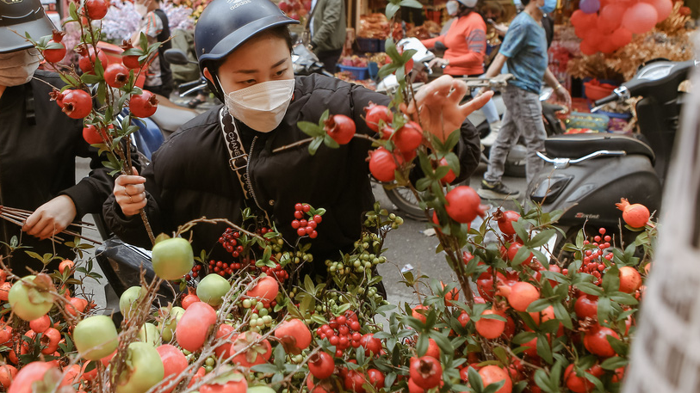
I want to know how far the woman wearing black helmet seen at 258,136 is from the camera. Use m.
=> Roughly 2.09 m from the viewpoint.
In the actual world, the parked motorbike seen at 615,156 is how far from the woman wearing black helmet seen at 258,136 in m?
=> Looks like 2.04 m.
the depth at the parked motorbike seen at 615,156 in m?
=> I'd estimate 3.41 m.
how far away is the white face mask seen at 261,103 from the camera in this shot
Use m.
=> I'd estimate 1.99 m.
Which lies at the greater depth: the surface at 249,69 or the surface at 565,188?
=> The surface at 565,188 lies farther out.
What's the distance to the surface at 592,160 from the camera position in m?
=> Depth: 3.42 m.
